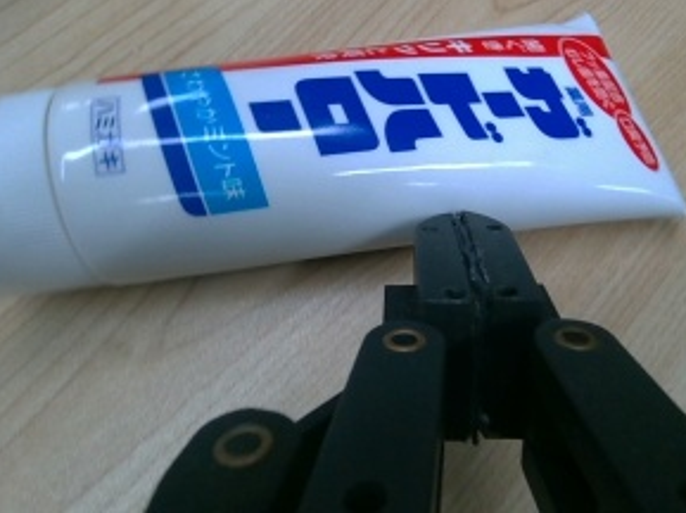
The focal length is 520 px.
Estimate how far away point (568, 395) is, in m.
0.061
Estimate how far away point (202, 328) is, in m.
0.114
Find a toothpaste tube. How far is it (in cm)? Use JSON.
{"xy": [174, 174], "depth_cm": 9.7}
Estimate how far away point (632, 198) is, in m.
0.120
